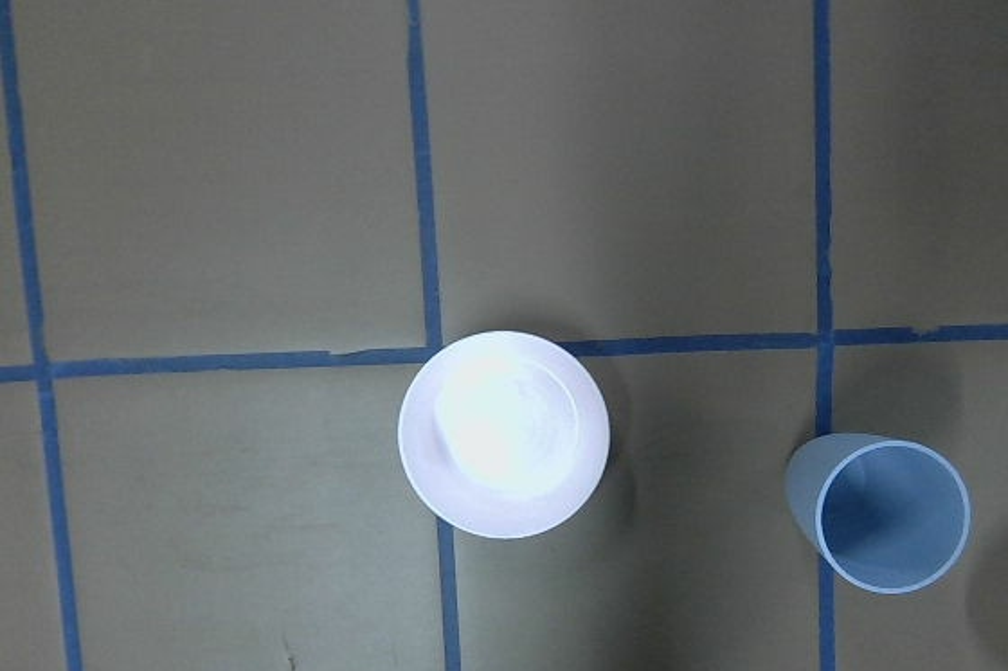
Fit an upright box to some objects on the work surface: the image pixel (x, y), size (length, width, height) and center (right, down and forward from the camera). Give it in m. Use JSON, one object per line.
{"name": "blue cup", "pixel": [886, 515], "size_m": [0.083, 0.079, 0.104], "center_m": [0.204, 0.091, 0.452]}
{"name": "white plate", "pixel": [503, 434], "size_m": [0.119, 0.116, 0.035], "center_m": [0.001, 0.058, 0.502]}

